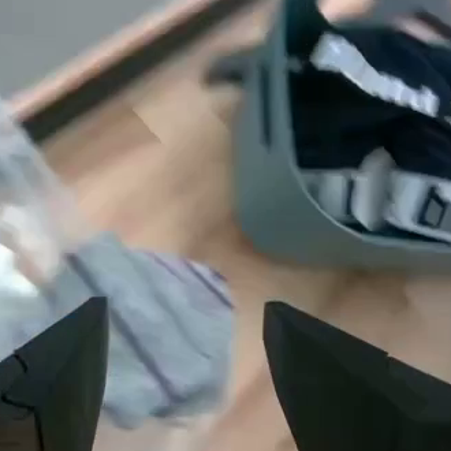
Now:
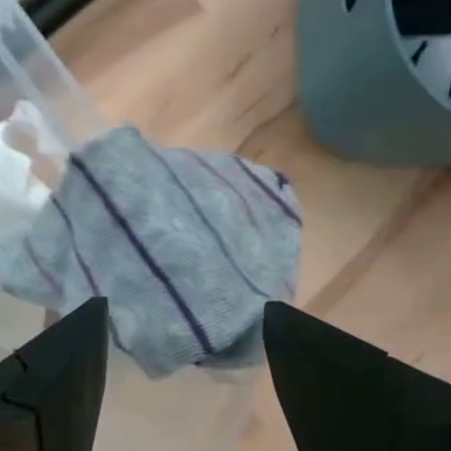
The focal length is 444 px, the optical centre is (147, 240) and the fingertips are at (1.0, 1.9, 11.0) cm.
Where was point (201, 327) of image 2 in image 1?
[165, 380]
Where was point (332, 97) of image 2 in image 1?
[259, 212]
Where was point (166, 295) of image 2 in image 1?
[136, 358]
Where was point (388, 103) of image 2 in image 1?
[297, 218]
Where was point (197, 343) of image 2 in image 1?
[162, 393]
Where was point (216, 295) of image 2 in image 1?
[176, 356]
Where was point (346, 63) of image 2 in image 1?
[266, 187]
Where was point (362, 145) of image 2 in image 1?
[285, 251]
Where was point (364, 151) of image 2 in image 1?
[287, 256]
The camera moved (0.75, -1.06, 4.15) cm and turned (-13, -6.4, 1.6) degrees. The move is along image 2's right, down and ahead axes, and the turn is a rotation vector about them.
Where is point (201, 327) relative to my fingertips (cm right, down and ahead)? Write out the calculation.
Same point in image 1: (165, 380)
Lens distortion: small
Without the rotation = (165, 380) rotated by (13, 6.4, -1.6) degrees = (216, 275)
Disparity in y = 275 − 327 = -52 px
Pixels from centre = 275 − 240 = 35 px
Depth = (focal length × move down − pixels from centre × move ahead) / disparity = (444 × (-1.06) − 35 × 4.15) / (-52) = (-470.64 − 145.25) / (-52) = -615.89 / (-52) = 11.8 cm
Right of the camera = (x − centre x) × depth / focal length = (201 − 147) × 11.8 / 444 = 1.4 cm
Down from the camera = (y − centre y) × depth / focal length = (327 − 240) × 11.8 / 444 = 2.3 cm
Offset = (right, down, depth) − fingertips = (1.4, 2.3, 11.8) − (1.0, 1.9, 11.0) = (0.4, 0.4, 0.8) cm
Would closing now pinch that exact spot? maybe
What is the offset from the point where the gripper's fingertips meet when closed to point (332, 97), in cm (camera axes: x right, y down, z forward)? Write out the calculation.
Same point in image 1: (259, 212)
Lens distortion: small, but the shift is too small to rely on once the turn is undone
Depth by eye ≈ 22.8 cm
Right of the camera = (x − centre x) × depth / focal length = (332 − 147) × 22.8 / 444 = 9.5 cm
Down from the camera = (y − centre y) × depth / focal length = (97 − 240) × 22.8 / 444 = -7.3 cm
Offset = (right, down, depth) − fingertips = (9.5, -7.3, 22.8) − (1.0, 1.9, 11.0) = (8.5, -9.2, 11.8) cm
Would closing now pinch that exact spot? no
